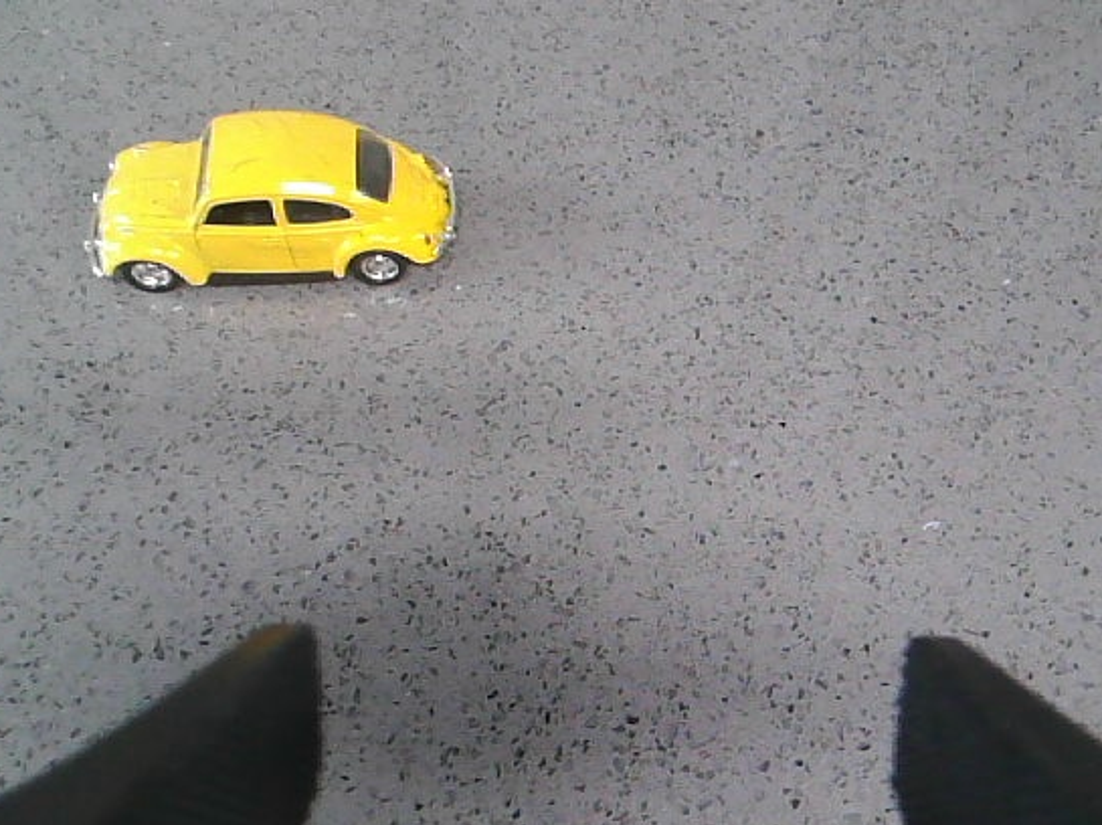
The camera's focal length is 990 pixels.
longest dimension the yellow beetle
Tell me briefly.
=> It's 0.106m long.
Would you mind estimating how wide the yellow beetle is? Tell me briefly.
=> Around 0.048m, I'd say.
